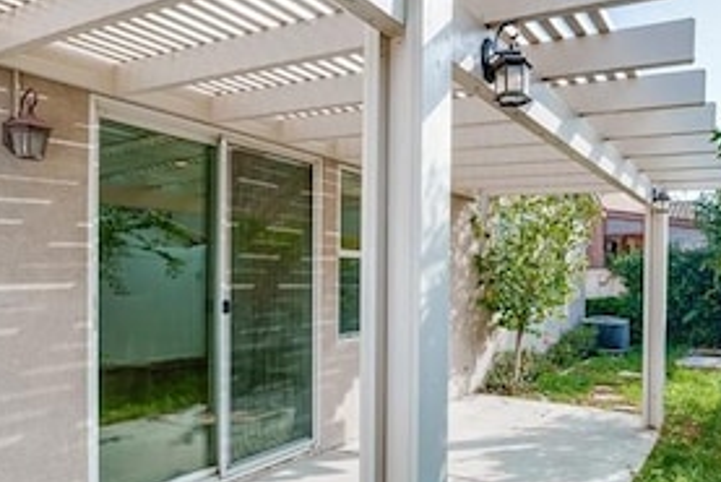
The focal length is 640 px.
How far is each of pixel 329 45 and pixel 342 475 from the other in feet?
13.7

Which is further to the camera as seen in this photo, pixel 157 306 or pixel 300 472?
pixel 300 472

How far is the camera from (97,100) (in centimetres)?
495

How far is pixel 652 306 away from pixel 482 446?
3002 mm

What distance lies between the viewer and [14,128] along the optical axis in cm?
435

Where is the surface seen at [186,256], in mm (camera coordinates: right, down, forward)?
(-1387, 153, 5526)

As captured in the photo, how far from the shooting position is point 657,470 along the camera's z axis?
599 cm

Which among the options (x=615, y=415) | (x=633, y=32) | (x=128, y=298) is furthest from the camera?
(x=615, y=415)

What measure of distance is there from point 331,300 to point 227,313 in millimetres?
1581

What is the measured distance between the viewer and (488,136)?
233 inches

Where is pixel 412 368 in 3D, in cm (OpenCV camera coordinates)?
(21, 48, 236)

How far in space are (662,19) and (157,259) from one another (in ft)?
13.1

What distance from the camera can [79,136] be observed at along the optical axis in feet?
15.9

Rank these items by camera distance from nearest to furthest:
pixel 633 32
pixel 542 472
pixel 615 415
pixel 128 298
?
pixel 633 32, pixel 128 298, pixel 542 472, pixel 615 415

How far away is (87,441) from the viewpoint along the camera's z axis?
15.6 feet

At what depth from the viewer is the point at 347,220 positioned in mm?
7585

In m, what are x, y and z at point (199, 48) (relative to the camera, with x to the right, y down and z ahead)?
(-0.98, -1.20, 4.33)

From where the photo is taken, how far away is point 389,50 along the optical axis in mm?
2541

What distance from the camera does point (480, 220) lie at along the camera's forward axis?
10.9 metres

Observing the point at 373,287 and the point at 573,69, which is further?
the point at 573,69

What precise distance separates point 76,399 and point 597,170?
4.61m

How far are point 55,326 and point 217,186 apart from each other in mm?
1748
